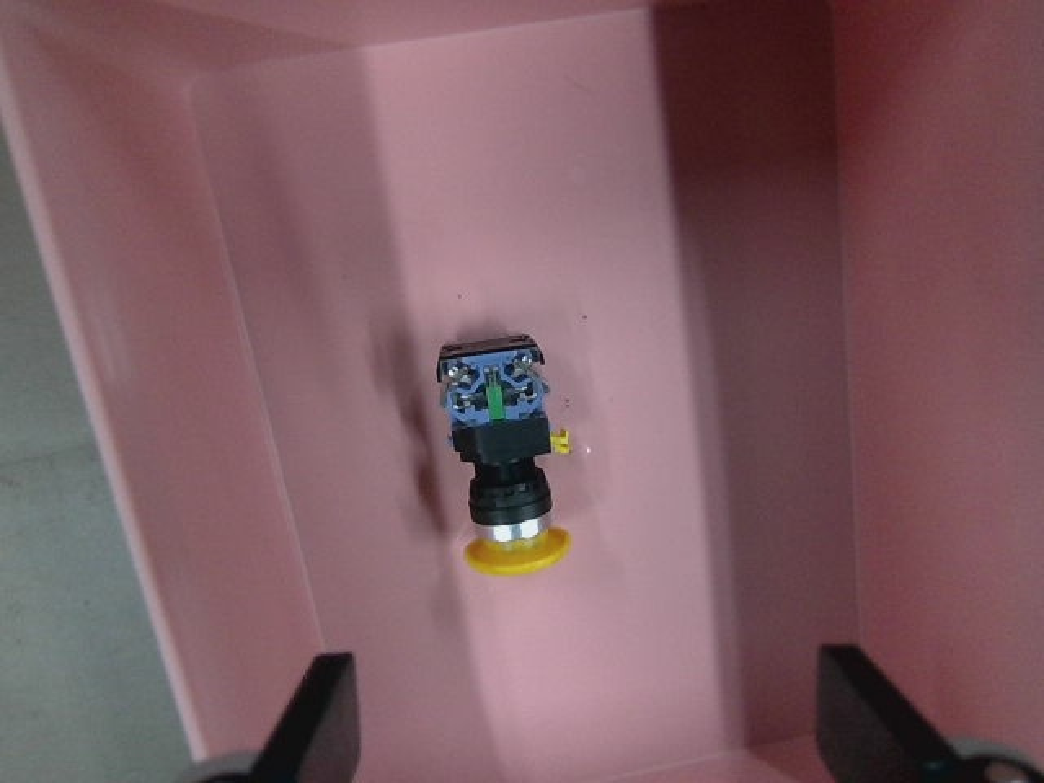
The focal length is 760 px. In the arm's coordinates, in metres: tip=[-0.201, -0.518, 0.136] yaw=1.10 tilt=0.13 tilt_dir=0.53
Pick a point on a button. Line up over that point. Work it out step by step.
Button: at (501, 459)
Where the gripper would land: (530, 515)
Error right in the picture ~ -0.009 m
Error up in the picture ~ 0.020 m
Picture right, in the arm's axes = (cos(yaw), sin(yaw)) = (cos(1.10), sin(1.10)) = (0.454, 0.891)
Picture up, in the arm's axes = (-sin(yaw), cos(yaw)) = (-0.891, 0.454)
Move = error right * picture right + error up * picture up = -0.009 * (0.454, 0.891) + 0.020 * (-0.891, 0.454) = (-0.022, 0.001) m
New position = tip + move = (-0.201, -0.518) + (-0.022, 0.001) = (-0.223, -0.517) m
Distance to move = sqrt((-0.022)**2 + 0.001**2) = 0.022 m
Lined up to begin with (within 0.02 m)? 0.022 >= 0.02, so no
